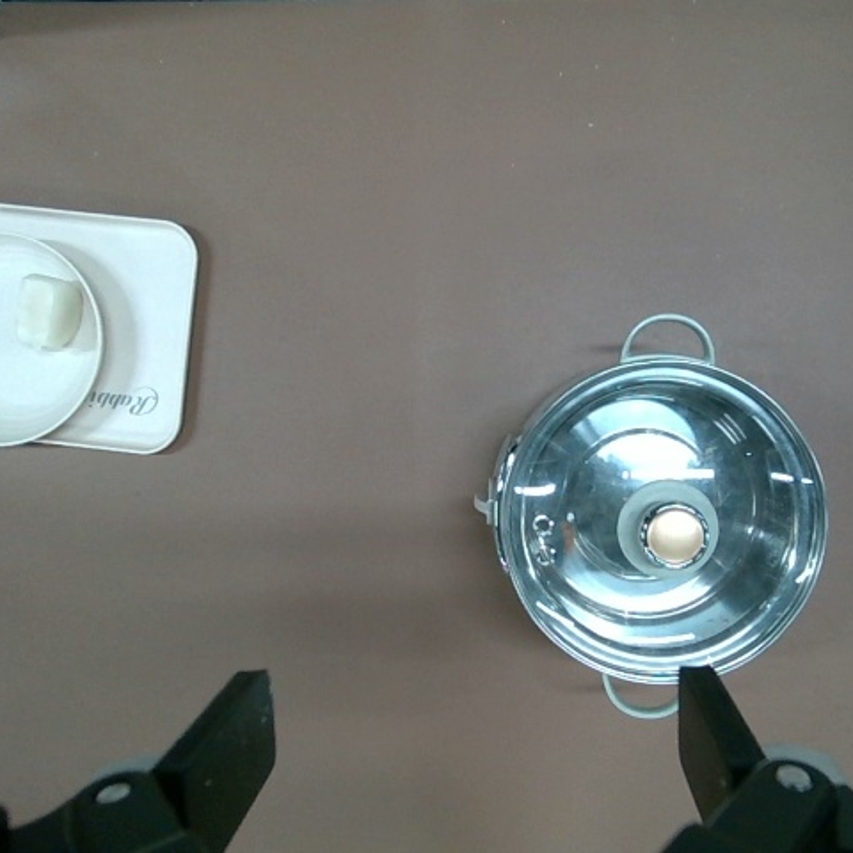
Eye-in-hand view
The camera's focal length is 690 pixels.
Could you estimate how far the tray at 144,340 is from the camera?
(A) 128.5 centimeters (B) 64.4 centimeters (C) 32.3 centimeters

(B) 64.4 centimeters

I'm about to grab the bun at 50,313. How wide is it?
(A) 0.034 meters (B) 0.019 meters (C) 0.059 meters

(C) 0.059 meters

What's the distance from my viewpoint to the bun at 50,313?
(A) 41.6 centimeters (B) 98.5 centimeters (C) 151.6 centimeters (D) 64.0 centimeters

(D) 64.0 centimeters

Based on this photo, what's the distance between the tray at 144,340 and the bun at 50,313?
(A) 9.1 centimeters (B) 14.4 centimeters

(A) 9.1 centimeters

